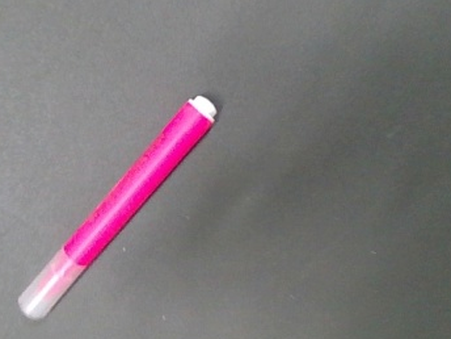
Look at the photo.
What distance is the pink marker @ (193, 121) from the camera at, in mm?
239 mm.
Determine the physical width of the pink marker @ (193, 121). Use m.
0.016 m.
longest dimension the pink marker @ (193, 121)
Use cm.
13.8 cm.
